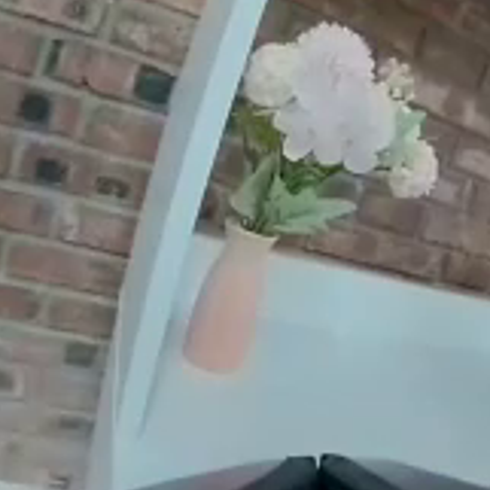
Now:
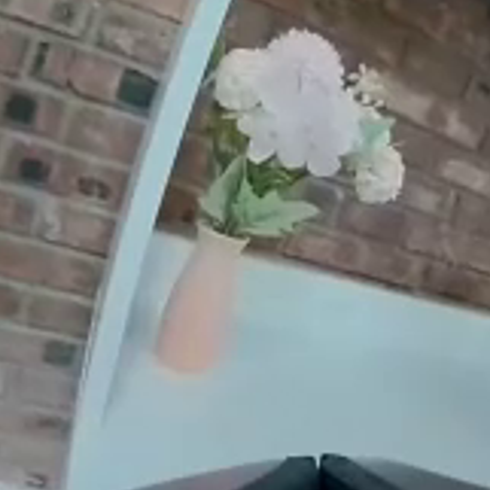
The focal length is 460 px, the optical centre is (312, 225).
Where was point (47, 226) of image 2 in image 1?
[65, 227]
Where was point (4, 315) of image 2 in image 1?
[23, 317]
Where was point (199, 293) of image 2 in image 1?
[227, 292]
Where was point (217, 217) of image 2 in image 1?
[247, 215]
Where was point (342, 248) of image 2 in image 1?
[361, 240]
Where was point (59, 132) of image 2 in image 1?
[75, 131]
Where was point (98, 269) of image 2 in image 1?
[120, 268]
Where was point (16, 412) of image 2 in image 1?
[38, 414]
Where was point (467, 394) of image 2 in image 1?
out of view
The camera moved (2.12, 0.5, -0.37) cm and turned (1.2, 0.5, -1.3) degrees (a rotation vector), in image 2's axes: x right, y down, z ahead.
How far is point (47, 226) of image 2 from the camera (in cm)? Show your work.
Match in image 1: (65, 227)
Lens distortion: too large to triangulate
Estimated depth: about 50.6 cm
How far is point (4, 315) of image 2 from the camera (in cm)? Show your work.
Match in image 1: (23, 317)
Lens distortion: too large to triangulate
Estimated depth: about 51.5 cm
